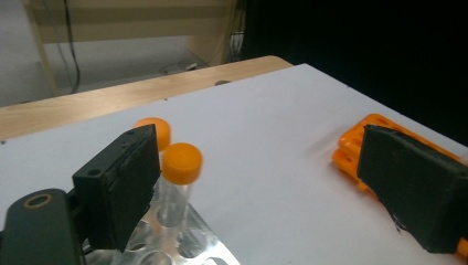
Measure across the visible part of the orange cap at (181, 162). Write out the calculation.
Real size ≈ 2.1 cm
Edges: (177, 183), (185, 143)
Size in pixels = sqrt((185 - 177)^2 + (183 - 143)^2) = 41 px
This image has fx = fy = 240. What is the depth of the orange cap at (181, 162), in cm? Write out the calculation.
Depth = focal length * real size / size in pixels = 240 * 2.1 / 41 = 12.3 cm
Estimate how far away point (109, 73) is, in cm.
168.4
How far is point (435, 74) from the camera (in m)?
0.876
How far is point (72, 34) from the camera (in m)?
1.237
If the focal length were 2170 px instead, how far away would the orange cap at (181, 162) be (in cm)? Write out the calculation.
Depth = focal length * real size / size in pixels = 2170 * 2.1 / 41 = 111.1 cm
